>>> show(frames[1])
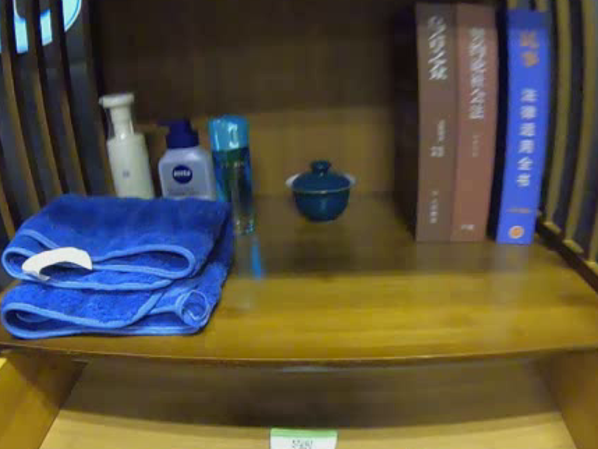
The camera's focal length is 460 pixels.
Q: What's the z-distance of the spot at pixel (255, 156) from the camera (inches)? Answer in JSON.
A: {"answer_in": 23.1}
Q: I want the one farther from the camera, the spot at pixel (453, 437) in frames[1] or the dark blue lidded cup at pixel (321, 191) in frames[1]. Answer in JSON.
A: {"answer": "dark blue lidded cup at pixel (321, 191) in frames[1]"}
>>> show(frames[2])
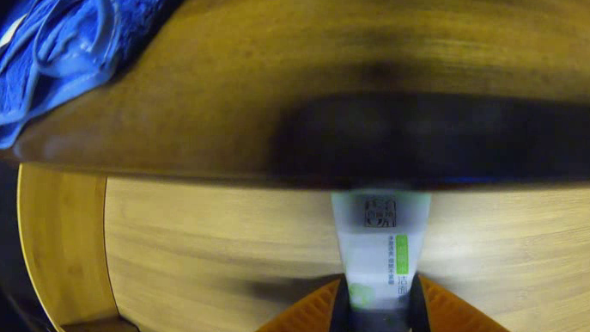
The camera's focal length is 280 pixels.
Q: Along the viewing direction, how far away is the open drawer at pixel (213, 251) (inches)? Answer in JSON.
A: {"answer_in": 6.9}
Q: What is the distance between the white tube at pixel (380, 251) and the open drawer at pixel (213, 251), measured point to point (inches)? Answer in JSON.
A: {"answer_in": 4.4}
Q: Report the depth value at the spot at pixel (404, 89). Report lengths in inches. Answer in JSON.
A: {"answer_in": 1.8}
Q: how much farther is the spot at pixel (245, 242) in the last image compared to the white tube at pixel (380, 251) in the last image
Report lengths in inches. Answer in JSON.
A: {"answer_in": 2.2}
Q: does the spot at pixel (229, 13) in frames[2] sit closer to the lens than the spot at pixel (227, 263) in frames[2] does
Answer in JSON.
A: {"answer": true}
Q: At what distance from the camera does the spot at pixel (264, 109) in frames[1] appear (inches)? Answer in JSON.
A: {"answer_in": 22.0}
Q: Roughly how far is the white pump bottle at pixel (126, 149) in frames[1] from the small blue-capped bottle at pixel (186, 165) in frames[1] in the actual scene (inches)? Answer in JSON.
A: {"answer_in": 2.7}
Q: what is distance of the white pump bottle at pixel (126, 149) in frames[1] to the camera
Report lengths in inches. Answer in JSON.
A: {"answer_in": 18.0}
